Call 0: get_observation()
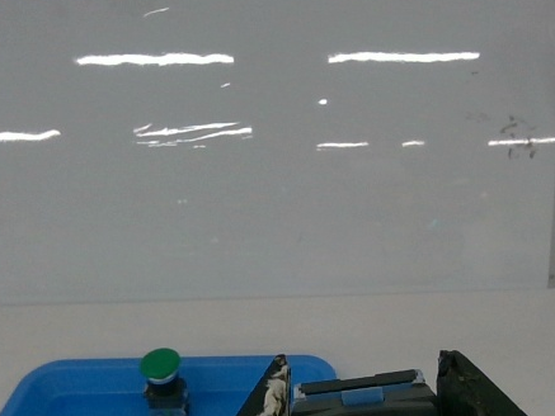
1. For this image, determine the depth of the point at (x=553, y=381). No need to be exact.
54 centimetres.
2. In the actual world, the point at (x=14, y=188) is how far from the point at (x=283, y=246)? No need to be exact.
36 centimetres.
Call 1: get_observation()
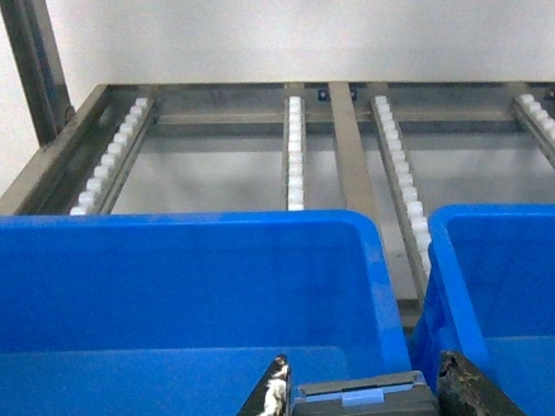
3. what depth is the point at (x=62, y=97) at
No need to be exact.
90 centimetres.
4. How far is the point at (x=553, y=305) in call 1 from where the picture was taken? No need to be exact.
46 centimetres.
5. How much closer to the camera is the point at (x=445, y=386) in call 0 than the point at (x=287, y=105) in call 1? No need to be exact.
91 centimetres.
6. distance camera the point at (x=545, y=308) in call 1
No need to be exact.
46 centimetres.
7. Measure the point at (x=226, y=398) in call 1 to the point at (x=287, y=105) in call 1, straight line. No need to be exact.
66 centimetres.
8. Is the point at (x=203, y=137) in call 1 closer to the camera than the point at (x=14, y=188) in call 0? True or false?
False.
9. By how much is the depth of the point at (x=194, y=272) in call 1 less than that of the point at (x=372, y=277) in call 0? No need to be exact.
27 centimetres.
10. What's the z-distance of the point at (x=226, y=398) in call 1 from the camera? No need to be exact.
46 centimetres.
